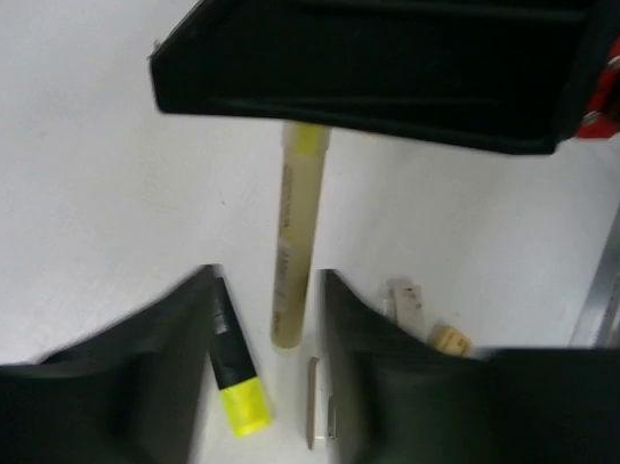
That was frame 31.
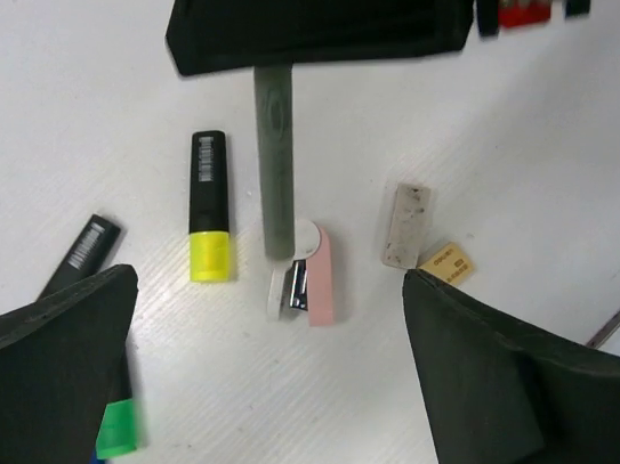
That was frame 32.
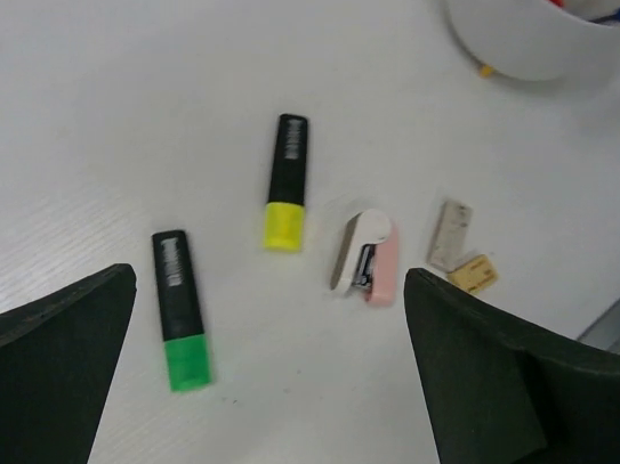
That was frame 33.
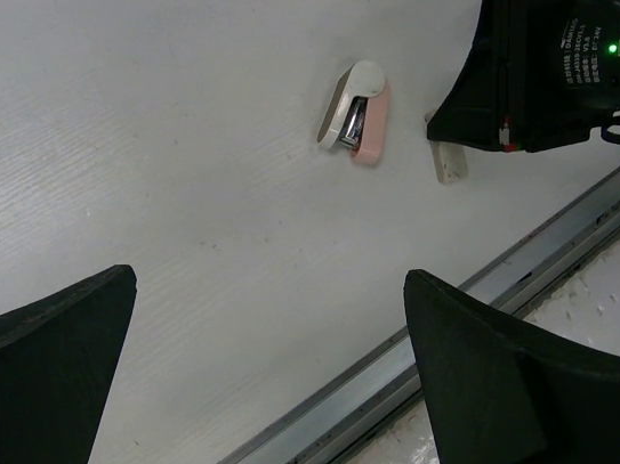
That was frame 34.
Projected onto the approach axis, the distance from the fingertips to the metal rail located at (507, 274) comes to 11 centimeters.
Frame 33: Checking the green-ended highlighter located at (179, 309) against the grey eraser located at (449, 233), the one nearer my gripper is the green-ended highlighter.
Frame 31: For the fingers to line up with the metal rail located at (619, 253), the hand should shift 29 centimeters right.
